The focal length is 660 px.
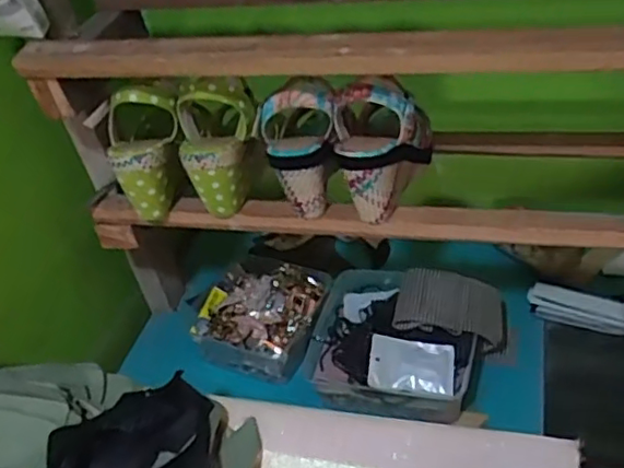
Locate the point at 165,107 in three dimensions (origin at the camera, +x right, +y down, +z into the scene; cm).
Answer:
(-15.8, -13.6, 72.7)

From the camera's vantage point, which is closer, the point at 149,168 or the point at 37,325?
the point at 149,168

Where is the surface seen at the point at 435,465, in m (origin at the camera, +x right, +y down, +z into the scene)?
(0.110, 0.207, 0.588)

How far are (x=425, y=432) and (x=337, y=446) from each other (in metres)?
0.09

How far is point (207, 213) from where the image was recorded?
29.76 inches

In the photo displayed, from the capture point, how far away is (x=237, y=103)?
2.304 ft

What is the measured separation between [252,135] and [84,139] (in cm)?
24.9

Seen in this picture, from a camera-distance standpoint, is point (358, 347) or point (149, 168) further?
point (358, 347)

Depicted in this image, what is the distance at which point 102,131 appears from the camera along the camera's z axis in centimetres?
80.4

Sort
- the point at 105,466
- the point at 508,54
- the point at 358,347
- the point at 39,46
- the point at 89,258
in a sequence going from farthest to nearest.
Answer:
1. the point at 89,258
2. the point at 358,347
3. the point at 39,46
4. the point at 105,466
5. the point at 508,54

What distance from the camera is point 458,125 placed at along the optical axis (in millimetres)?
942

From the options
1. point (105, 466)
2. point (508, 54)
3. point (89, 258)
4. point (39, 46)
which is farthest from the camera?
point (89, 258)

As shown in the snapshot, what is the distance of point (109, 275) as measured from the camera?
0.95 metres

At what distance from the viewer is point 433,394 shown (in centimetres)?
74.7

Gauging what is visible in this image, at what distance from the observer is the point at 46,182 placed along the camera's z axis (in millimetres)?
854

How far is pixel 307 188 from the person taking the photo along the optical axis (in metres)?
0.68

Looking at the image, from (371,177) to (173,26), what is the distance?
0.53 metres

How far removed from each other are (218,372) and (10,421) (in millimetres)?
300

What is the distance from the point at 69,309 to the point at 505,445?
592 mm

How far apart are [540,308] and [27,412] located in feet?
2.02

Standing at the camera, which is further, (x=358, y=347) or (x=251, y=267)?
(x=251, y=267)

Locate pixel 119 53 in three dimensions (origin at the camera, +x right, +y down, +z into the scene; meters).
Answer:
(-0.187, -0.176, 0.658)

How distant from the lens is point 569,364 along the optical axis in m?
0.83
